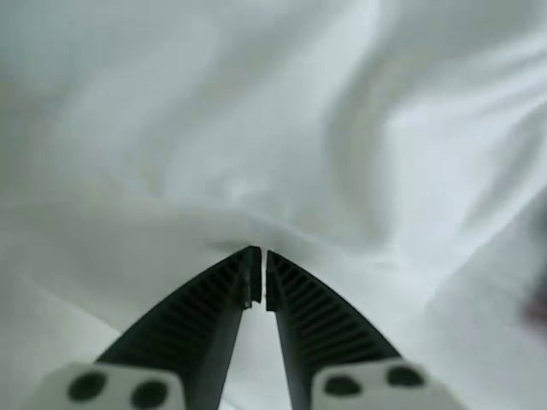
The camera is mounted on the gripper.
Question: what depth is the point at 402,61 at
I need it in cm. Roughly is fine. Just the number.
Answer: 11

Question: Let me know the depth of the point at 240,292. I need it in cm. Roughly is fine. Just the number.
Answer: 12

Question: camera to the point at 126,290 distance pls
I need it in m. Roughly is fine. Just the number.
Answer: 0.14

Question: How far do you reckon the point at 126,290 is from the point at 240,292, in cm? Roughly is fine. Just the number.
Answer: 5

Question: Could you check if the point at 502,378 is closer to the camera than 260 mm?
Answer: Yes

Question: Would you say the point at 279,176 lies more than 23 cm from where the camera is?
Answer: No

